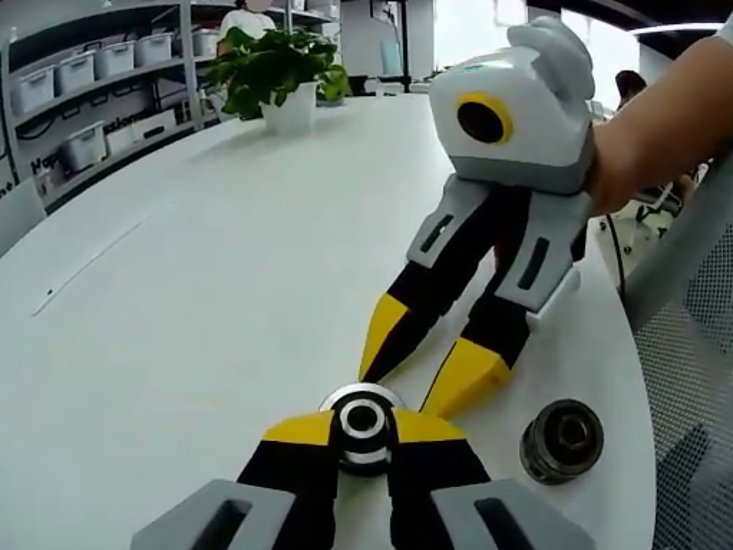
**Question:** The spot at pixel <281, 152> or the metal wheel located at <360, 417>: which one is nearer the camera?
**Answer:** Of the spot at pixel <281, 152> and the metal wheel located at <360, 417>, the shallower in depth is the metal wheel located at <360, 417>.

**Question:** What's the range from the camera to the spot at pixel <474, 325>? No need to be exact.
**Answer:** As far as I can tell, the spot at pixel <474, 325> is 12 cm from the camera.

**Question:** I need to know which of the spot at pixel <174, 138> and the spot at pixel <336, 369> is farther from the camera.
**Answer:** Looking at the spot at pixel <174, 138> and the spot at pixel <336, 369>, the one further back is the spot at pixel <174, 138>.

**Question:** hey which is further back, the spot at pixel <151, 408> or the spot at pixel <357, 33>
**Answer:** In this photo, of the spot at pixel <151, 408> and the spot at pixel <357, 33>, the more distant one is the spot at pixel <357, 33>.

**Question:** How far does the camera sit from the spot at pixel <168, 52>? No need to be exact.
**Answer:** Relative to the camera, the spot at pixel <168, 52> sits at a depth of 137 cm.

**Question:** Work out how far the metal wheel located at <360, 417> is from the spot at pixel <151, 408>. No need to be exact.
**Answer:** The actual distance between the metal wheel located at <360, 417> and the spot at pixel <151, 408> is close to 13 cm.

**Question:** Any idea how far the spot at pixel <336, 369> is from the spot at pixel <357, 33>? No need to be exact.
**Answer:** The spot at pixel <336, 369> and the spot at pixel <357, 33> are 575 cm apart.

